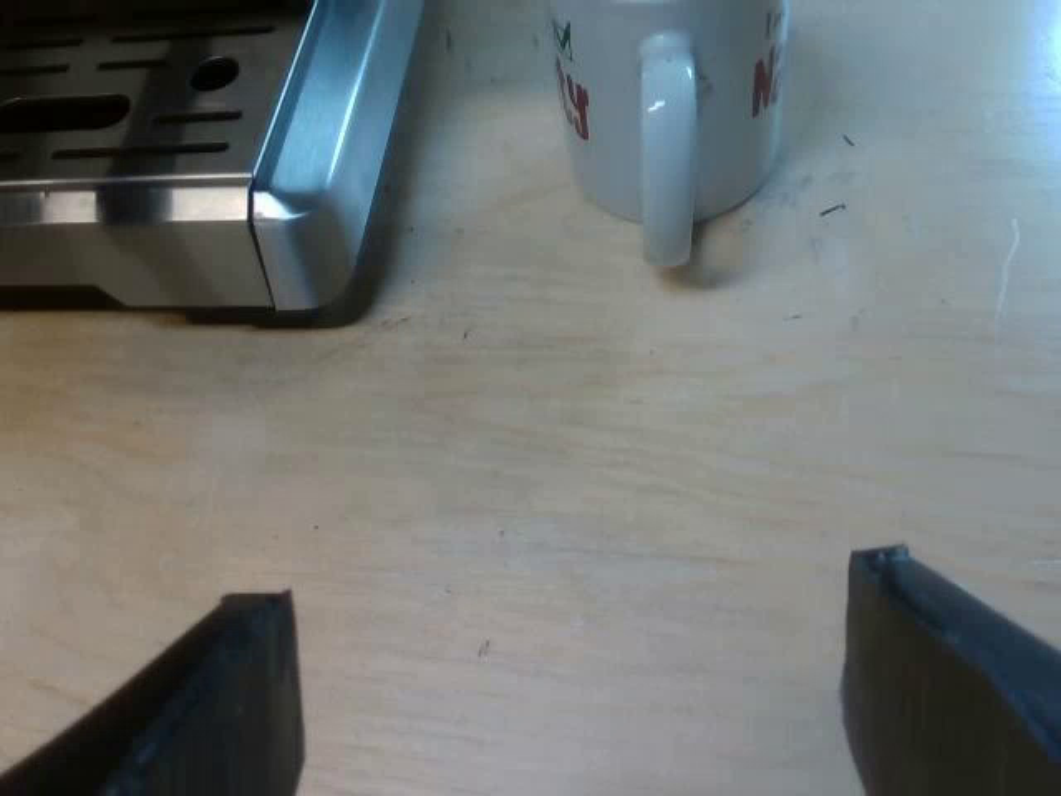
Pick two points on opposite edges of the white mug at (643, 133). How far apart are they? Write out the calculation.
Real span ≈ 7.6 cm
Edge pixels: (567, 133), (780, 133)
Span in pixels = 780 − 567 = 213 px
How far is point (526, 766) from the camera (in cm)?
27.5
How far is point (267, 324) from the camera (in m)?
0.376
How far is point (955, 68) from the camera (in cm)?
40.5
